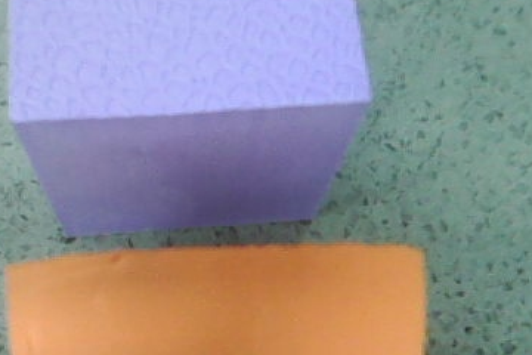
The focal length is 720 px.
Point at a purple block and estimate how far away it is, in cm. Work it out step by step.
Location: (192, 90)
Edges: (10, 70), (365, 66)
Span in pixels = √((365 - 10)² + (70 - 66)²) = 355 px
Physical span ≈ 5.9 cm
Depth = focal length × physical span / span in pixels = 720 × 5.9 / 355 = 12.0 cm
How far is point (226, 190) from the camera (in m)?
0.151
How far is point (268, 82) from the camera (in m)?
0.120
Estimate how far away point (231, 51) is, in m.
0.122
